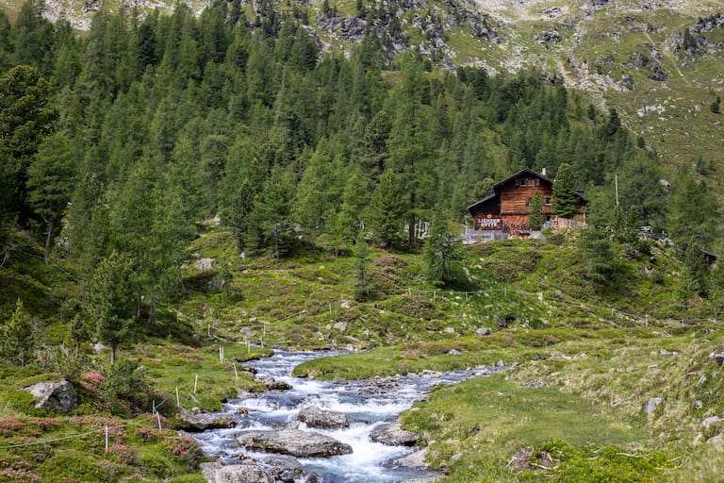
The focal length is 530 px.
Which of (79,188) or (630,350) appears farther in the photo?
(79,188)

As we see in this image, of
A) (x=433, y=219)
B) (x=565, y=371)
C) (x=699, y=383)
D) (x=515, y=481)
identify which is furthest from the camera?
(x=433, y=219)

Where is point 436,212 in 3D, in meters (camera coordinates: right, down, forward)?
(9.43, -3.66, 67.38)

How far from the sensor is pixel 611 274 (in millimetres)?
72750

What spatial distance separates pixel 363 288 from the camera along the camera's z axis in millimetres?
61875

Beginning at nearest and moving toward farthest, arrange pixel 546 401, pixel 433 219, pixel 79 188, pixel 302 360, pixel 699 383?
1. pixel 699 383
2. pixel 546 401
3. pixel 302 360
4. pixel 79 188
5. pixel 433 219

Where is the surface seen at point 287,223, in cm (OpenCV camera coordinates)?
(-1099, -270, 7756)

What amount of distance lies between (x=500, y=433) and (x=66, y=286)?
43.5 m

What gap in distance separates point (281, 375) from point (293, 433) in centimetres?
1574

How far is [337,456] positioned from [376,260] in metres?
50.1

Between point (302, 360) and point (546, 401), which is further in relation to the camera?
point (302, 360)

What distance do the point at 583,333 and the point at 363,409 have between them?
3379 cm

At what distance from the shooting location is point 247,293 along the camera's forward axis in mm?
64938

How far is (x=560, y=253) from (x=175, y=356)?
5730 cm

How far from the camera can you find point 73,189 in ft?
198

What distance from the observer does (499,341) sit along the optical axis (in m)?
52.5

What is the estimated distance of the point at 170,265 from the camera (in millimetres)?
54594

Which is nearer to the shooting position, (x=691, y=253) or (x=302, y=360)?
(x=302, y=360)

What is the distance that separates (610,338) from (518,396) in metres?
29.6

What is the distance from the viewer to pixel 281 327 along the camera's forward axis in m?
56.5

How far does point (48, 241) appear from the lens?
174 ft

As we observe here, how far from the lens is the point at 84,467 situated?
58.2 feet

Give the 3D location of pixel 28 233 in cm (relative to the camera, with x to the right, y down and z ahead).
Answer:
(-3680, -88, 5841)
